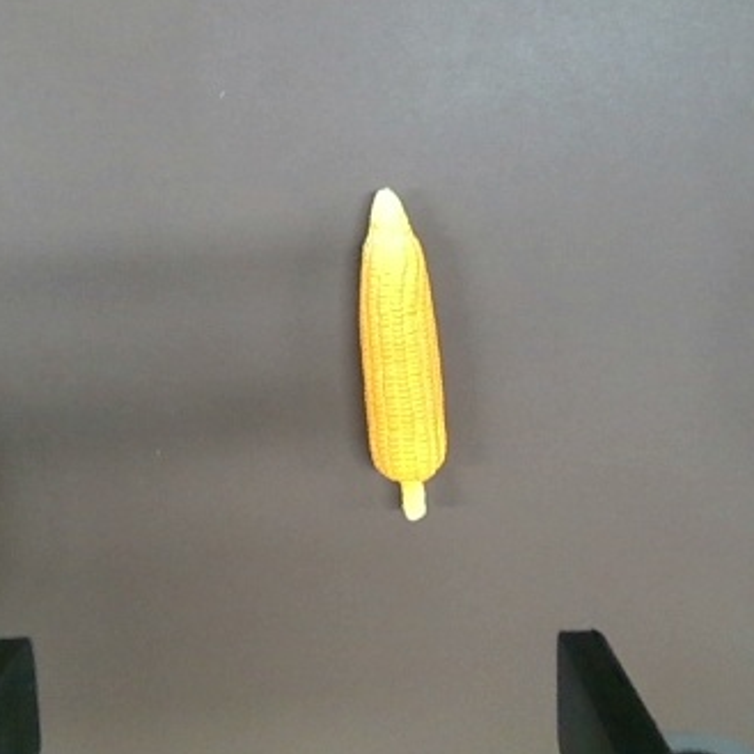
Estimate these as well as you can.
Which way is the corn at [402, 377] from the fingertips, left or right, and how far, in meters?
Right 0.041 meters.
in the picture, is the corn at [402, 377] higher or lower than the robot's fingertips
Higher.
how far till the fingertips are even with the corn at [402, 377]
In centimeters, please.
Roughly 38.0 centimeters.
